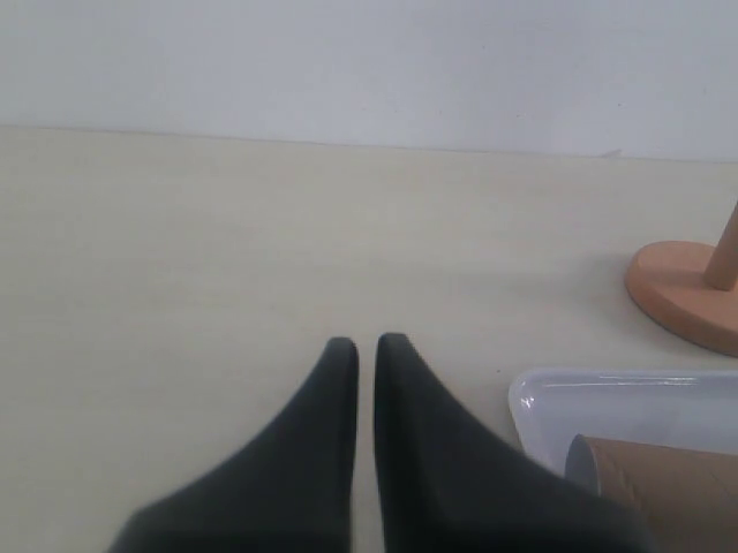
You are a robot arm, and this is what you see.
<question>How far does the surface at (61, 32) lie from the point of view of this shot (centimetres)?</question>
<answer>roughly 60 centimetres</answer>
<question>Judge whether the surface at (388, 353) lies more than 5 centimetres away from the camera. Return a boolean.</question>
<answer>true</answer>
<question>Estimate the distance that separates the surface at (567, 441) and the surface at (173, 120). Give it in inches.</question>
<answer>roughly 21 inches</answer>
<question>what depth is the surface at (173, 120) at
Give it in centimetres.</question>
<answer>roughly 66 centimetres</answer>
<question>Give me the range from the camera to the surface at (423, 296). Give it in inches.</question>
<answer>roughly 17 inches</answer>
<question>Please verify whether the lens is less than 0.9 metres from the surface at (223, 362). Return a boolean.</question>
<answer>true</answer>
